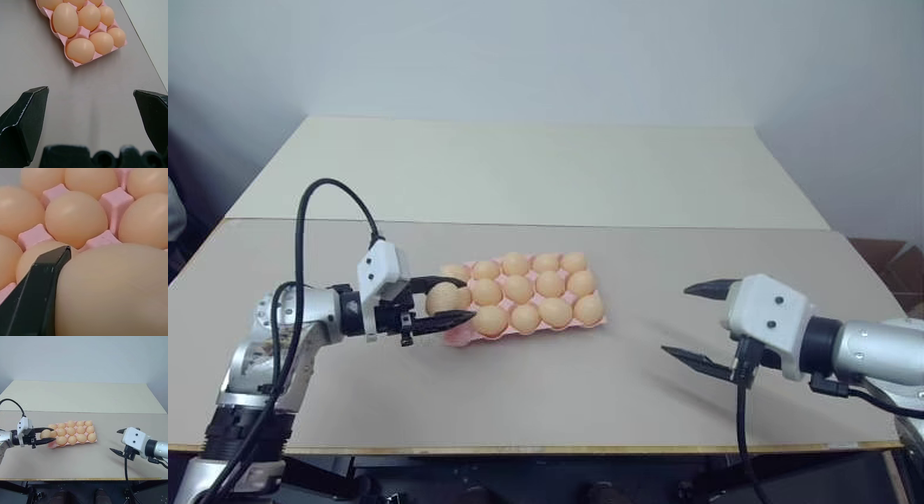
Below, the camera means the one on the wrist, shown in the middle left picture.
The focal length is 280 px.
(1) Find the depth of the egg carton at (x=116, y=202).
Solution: Around 7.5 in.
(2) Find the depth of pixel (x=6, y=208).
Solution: Around 7.2 in.
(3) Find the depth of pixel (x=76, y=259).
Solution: Around 3.2 in.
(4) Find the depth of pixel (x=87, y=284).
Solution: Around 2.8 in.
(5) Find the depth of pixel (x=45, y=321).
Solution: Around 2.5 in.
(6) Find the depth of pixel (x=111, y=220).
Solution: Around 7.4 in.
